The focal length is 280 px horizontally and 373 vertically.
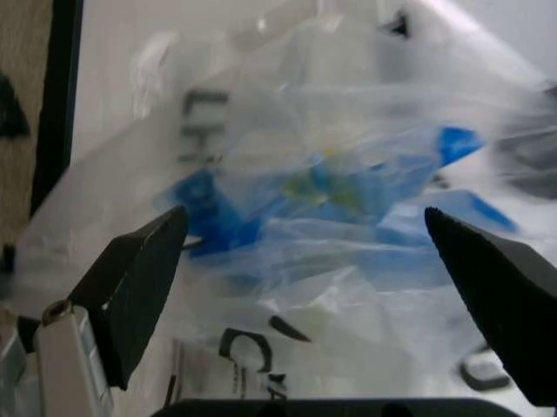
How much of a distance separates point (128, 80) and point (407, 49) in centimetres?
32.6

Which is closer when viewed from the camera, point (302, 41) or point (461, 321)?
point (461, 321)

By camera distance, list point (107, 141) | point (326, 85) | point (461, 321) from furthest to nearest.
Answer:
point (107, 141), point (326, 85), point (461, 321)

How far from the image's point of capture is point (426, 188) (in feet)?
0.711

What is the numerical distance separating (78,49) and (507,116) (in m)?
0.503

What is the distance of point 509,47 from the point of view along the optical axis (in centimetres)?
23.3

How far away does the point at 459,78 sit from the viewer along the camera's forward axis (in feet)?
0.775

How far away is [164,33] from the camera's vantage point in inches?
14.09

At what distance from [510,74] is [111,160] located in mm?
390

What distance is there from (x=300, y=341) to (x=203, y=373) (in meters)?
0.077

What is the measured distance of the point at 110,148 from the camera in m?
0.329

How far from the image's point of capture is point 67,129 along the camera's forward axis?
367mm

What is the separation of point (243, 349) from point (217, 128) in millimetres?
153

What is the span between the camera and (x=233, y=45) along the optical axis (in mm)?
288

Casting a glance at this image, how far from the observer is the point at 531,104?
8.58 inches

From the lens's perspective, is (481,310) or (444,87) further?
(444,87)

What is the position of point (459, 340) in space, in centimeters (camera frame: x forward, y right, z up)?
(18.7, 12.3, -6.6)

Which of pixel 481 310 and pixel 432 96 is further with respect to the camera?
pixel 432 96

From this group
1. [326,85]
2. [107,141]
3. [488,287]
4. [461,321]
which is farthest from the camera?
[107,141]

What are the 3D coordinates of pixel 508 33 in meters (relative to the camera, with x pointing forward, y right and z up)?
(0.241, 0.201, 0.115)

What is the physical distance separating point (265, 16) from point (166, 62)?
0.364ft

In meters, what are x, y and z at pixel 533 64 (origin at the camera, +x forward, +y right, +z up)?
(0.227, 0.209, 0.089)

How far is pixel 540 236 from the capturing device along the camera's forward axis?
19.7 centimetres
